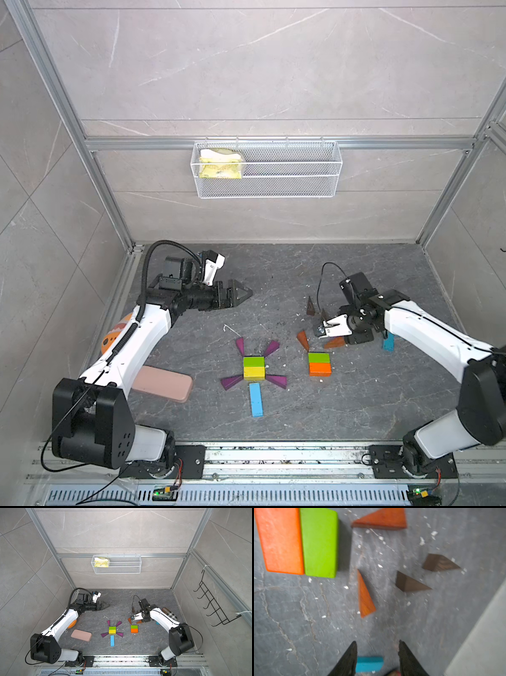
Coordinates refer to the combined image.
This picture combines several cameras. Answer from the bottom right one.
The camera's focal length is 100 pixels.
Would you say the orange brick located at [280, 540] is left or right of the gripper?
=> Confirmed: left.
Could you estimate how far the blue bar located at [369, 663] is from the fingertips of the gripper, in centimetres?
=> Approximately 15.9 centimetres.
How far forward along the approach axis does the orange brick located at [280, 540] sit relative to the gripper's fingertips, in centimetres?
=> 2.7 centimetres.
